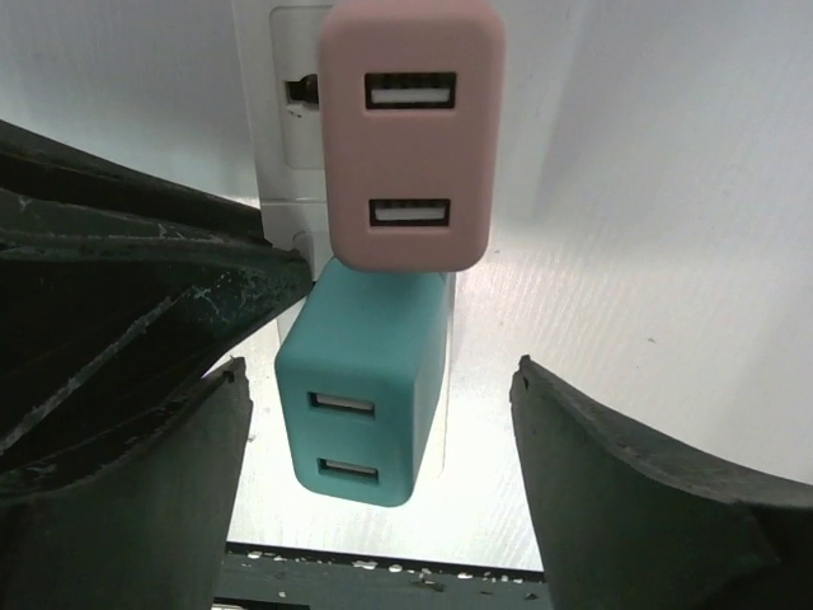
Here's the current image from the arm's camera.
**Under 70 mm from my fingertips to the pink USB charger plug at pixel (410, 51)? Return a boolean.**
False

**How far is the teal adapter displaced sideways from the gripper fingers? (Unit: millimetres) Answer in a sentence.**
The left/right displacement of the teal adapter relative to the tool tip is 3 mm left.

